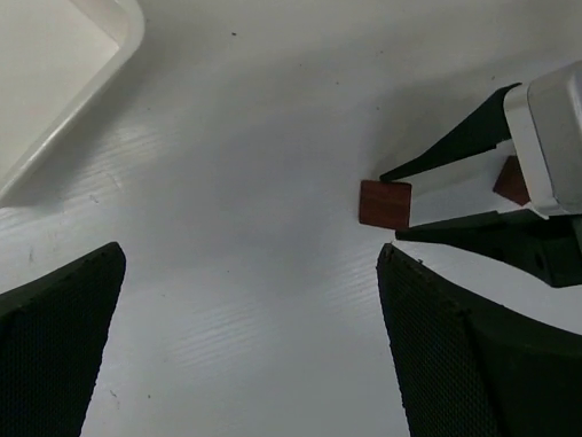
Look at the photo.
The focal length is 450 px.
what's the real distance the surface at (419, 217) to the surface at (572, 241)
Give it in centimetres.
13.8 centimetres
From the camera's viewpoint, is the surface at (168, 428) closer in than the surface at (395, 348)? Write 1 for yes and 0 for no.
0
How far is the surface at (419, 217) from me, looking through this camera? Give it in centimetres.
32.3 centimetres
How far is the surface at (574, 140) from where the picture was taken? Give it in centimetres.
12.6 centimetres
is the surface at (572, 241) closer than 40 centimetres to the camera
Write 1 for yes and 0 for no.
1
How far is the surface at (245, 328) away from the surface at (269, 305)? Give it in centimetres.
2.2 centimetres
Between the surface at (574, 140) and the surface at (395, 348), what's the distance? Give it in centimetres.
7.5 centimetres
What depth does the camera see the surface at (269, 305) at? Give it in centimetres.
30.4 centimetres
